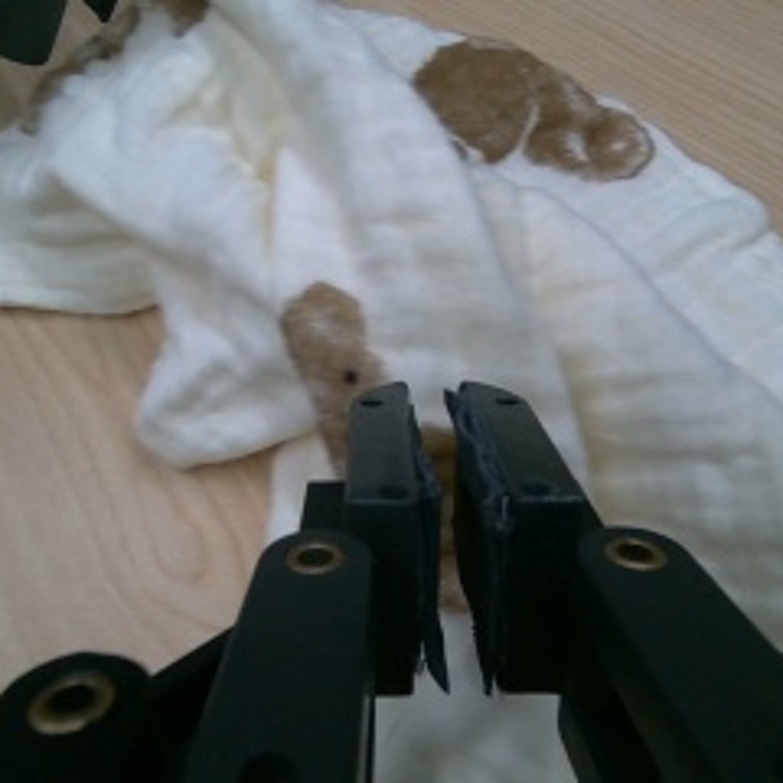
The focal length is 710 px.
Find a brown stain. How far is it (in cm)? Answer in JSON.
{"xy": [507, 102], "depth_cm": 16.9}
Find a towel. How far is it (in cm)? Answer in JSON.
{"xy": [321, 174], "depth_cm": 13.1}
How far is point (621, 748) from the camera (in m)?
0.064
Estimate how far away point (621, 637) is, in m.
0.060
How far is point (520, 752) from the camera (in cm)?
9.6
